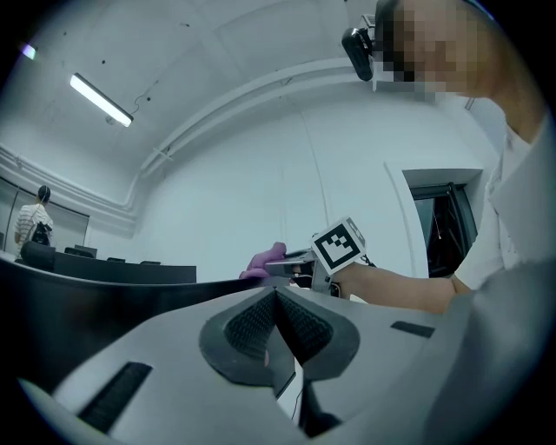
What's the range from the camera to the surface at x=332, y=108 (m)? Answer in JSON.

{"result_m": 1.132}

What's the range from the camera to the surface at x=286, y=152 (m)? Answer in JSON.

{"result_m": 1.165}

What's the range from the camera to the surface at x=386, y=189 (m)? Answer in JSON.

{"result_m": 0.750}

